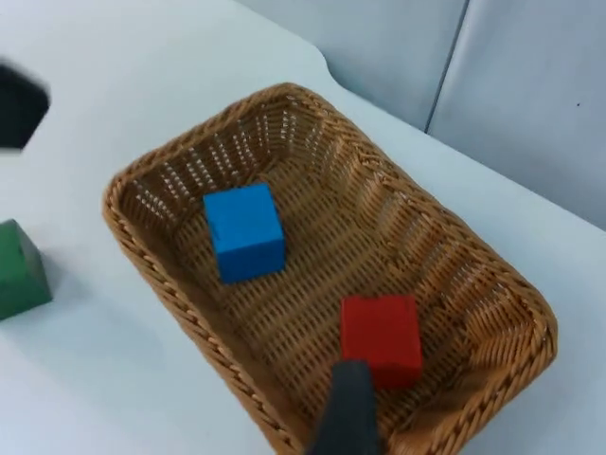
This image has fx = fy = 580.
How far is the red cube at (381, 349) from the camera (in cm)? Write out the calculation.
True size ≈ 6.2 cm
Edges: (381, 297), (381, 387)
Size in pixels = 387 − 297 = 90 px
Distance = focal length × true size ÷ size in pixels = 580 × 6.2 ÷ 90 = 40.0 cm
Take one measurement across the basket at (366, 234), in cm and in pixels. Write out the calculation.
True size ≈ 19.5 cm
Edges: (220, 376), (419, 188)
Size in pixels = √((419 − 220)² + (376 − 188)²) = 274 px
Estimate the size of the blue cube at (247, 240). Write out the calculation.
True size ≈ 6.8 cm
Edges: (236, 189), (256, 275)
Size in pixels = √((256 − 236)² + (275 − 189)²) = 88 px
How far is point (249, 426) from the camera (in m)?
0.403
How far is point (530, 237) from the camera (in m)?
0.481
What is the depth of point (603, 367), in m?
0.428
